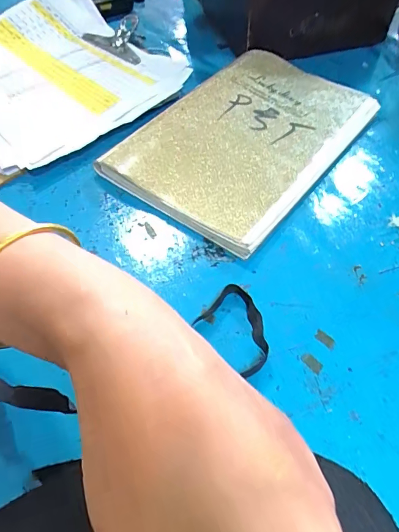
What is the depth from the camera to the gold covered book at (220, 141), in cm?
37.5
